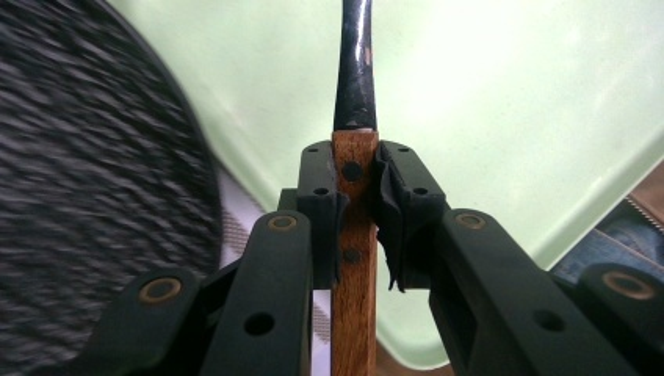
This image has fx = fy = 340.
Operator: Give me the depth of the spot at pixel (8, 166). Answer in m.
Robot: 0.121 m.
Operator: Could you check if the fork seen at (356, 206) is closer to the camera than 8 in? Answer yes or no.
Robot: Yes.
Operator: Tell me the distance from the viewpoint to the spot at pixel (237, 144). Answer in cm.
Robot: 14.9 cm.
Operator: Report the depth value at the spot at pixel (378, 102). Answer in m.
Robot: 0.168 m.
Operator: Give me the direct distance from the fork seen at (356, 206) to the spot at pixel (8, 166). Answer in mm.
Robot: 125 mm.
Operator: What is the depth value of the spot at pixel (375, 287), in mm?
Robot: 104 mm.
